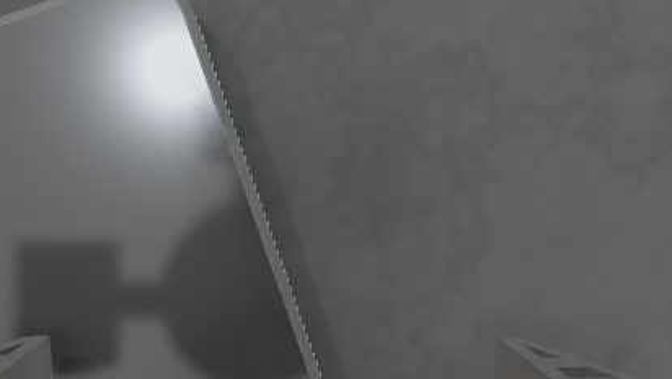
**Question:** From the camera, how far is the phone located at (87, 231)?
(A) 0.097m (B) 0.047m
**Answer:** (A) 0.097m

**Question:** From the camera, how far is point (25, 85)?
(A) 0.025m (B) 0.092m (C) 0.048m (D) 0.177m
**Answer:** (B) 0.092m

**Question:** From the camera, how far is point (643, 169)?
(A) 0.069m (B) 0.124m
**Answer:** (B) 0.124m

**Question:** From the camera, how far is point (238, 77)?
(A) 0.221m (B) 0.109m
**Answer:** (B) 0.109m

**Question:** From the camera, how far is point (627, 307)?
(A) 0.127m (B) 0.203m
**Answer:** (A) 0.127m

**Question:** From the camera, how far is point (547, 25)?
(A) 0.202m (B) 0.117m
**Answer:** (B) 0.117m

